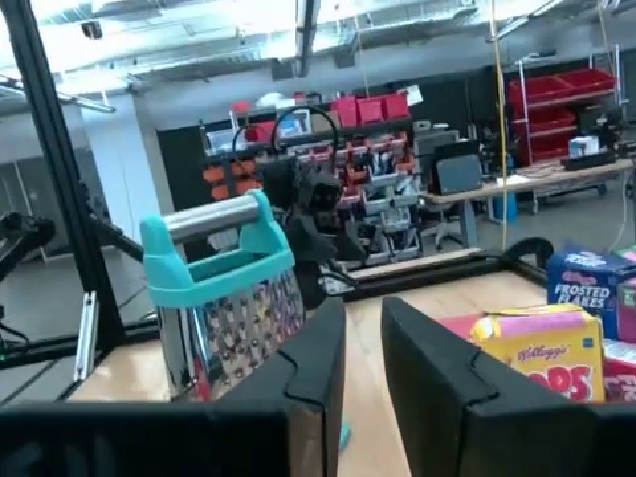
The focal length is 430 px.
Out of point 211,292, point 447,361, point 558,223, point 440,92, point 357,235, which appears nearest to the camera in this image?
point 447,361

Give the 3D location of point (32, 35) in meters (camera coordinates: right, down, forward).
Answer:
(-0.454, -0.323, 0.677)

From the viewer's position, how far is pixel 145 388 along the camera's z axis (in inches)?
22.95

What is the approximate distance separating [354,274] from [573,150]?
88.12 inches

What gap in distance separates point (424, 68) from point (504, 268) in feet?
14.608

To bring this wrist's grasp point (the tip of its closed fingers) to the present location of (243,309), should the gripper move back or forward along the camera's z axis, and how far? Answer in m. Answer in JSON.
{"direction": "forward", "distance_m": 0.228}

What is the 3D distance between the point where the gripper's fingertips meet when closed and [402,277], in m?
0.709

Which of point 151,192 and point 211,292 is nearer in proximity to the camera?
point 211,292

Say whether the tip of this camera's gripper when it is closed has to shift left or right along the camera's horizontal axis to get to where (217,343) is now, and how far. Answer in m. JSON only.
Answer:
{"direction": "left", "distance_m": 0.087}

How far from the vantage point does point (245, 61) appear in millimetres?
4730

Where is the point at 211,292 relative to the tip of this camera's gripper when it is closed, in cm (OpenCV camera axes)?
(-9.0, 2.1, 21.0)

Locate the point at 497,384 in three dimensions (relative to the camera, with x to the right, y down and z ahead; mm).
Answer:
(26, 21, 62)

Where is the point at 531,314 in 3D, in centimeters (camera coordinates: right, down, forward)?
(15.0, 5.4, 30.0)

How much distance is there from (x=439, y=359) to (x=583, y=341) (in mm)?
274

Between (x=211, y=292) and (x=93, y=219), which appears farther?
(x=93, y=219)

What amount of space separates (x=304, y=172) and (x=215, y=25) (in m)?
4.302

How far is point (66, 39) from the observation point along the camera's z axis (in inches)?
155.65

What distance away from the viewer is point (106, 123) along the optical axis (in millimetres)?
4763

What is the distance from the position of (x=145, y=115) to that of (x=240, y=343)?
501.7 cm

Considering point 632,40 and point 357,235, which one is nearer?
point 357,235

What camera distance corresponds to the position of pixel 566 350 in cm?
28.9

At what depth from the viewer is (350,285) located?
31.06 inches

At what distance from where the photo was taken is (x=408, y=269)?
0.839 m

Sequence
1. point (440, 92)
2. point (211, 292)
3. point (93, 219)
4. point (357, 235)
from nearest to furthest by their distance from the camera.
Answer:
point (211, 292), point (357, 235), point (93, 219), point (440, 92)

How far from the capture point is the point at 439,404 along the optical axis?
0.067 metres

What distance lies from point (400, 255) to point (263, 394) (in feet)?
7.706

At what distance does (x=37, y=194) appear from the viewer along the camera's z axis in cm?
478.4
